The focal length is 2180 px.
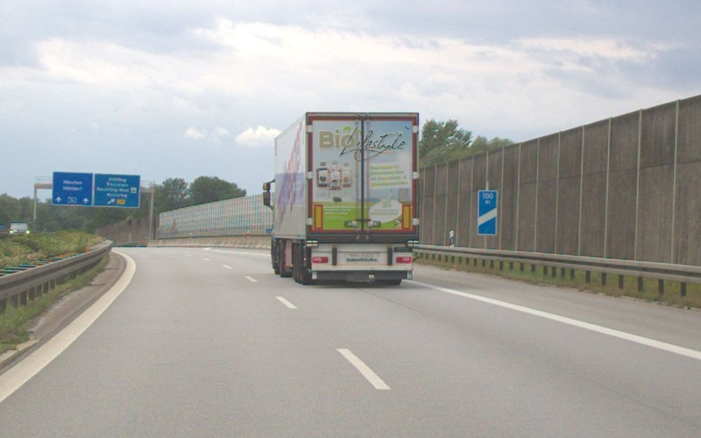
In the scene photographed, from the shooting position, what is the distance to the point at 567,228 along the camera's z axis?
218ft

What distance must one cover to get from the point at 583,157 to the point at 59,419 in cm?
4849

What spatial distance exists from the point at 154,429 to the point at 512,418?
2884 mm

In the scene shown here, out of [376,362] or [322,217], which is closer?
[376,362]

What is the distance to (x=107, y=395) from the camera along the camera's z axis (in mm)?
18802

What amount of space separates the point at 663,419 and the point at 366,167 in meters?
32.0

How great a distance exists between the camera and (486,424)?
53.9 feet

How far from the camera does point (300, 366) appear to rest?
2288cm

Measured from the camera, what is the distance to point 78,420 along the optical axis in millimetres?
16363

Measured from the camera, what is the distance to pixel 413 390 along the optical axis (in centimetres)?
1956

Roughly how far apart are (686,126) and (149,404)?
33710mm

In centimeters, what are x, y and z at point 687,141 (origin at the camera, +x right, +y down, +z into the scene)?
(767, -176, 4991)

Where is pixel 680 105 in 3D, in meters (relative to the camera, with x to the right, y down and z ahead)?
(7.62, -2.59, 50.56)

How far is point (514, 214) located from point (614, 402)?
55318 mm

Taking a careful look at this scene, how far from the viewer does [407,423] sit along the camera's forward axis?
16522mm

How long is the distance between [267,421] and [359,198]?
106 ft

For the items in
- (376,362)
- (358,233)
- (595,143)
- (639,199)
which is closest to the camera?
(376,362)

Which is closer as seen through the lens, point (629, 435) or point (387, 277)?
point (629, 435)

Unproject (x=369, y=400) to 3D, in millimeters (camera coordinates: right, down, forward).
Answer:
(158, 1518, 18262)

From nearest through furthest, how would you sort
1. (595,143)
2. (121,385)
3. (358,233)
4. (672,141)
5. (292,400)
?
(292,400), (121,385), (358,233), (672,141), (595,143)

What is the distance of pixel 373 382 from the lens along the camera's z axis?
2064 cm

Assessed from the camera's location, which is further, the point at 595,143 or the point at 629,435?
the point at 595,143

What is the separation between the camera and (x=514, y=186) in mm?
79059
